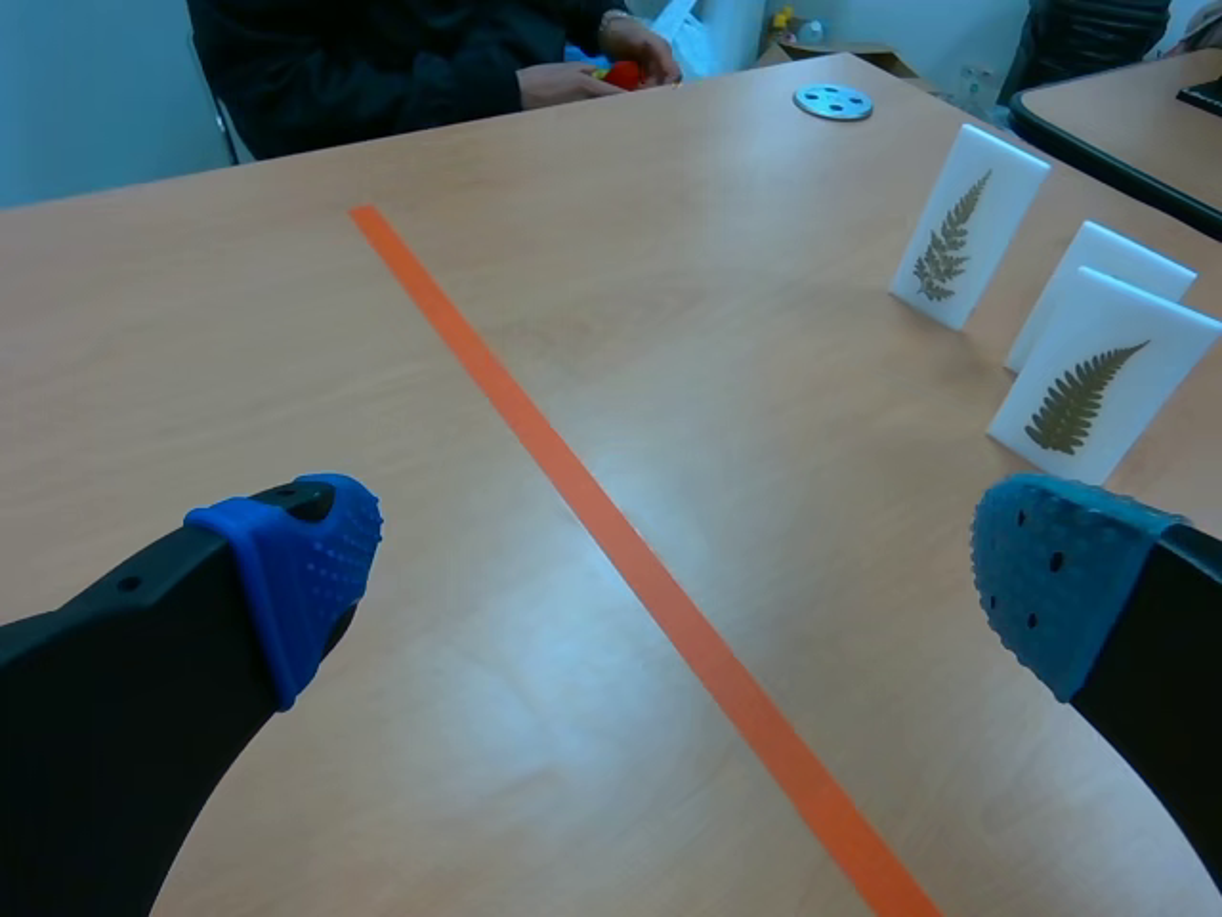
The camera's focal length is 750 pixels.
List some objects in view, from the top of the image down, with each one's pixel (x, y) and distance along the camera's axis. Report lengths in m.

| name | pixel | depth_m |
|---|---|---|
| black office chair | [1060, 39] | 1.857 |
| cardboard box | [884, 58] | 2.071 |
| white fern card | [986, 186] | 0.434 |
| white fern card | [1095, 247] | 0.402 |
| white fern card | [1112, 352] | 0.358 |
| orange tape strip | [829, 812] | 0.281 |

